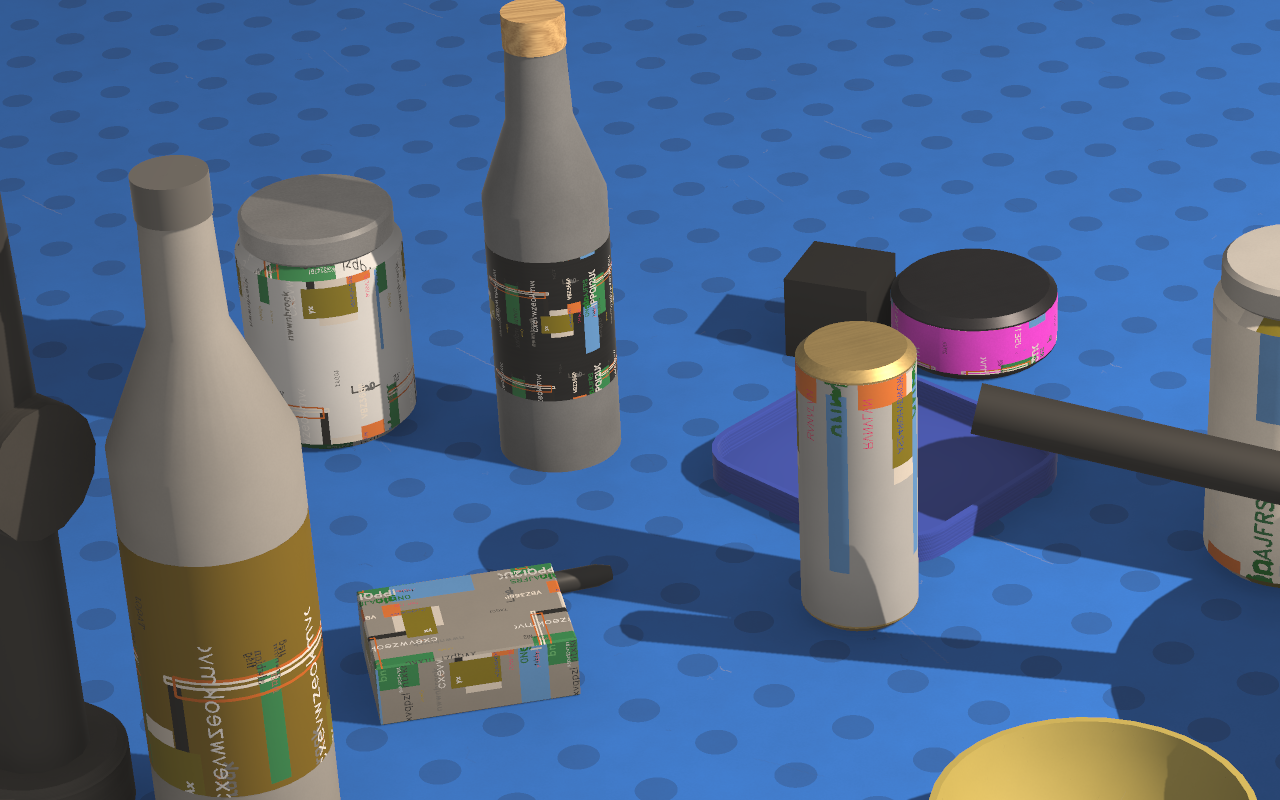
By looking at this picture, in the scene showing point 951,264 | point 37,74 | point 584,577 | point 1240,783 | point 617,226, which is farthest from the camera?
point 37,74

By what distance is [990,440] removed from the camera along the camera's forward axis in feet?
5.429

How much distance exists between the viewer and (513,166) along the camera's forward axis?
158.5 cm

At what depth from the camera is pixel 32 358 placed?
177.9 cm

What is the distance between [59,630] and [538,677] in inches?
8.64

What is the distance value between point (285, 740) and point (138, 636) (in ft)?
0.238

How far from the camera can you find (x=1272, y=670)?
1479 millimetres

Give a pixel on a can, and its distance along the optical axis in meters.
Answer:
(976, 312), 1.702 meters

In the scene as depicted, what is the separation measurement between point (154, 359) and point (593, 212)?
1.158ft

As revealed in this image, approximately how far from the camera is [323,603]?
156.1cm

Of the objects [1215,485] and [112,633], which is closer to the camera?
[1215,485]

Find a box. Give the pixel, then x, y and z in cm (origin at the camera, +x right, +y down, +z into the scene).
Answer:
[468, 643], at (-7.4, 10.6, 147.2)

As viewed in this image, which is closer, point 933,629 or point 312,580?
point 312,580

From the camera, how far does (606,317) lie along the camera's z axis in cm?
162.9

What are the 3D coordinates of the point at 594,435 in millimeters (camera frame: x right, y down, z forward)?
(-22, 17, 1650)

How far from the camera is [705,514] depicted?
5.292ft

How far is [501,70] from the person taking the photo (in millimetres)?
2073

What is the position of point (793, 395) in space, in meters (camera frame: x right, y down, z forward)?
(0.076, -0.002, 1.679)

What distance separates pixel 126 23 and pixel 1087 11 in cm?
60.9
